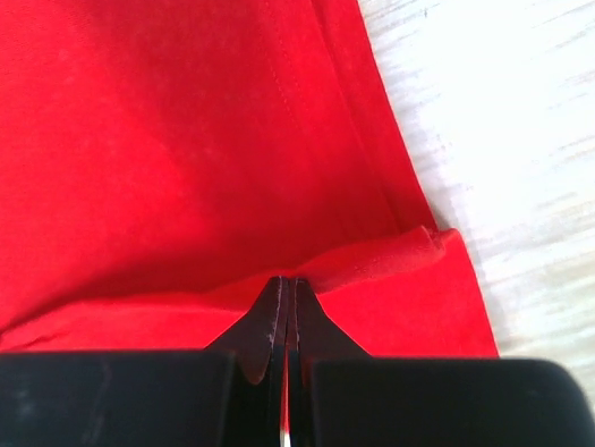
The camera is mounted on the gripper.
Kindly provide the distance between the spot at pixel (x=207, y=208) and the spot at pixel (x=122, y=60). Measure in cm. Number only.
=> 5.9
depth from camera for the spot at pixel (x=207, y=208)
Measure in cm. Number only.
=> 17.3
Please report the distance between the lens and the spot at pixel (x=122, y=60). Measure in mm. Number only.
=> 150
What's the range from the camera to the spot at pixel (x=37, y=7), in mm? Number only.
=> 144
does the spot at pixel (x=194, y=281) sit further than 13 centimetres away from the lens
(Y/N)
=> Y
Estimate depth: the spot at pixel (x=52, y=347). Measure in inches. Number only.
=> 7.9
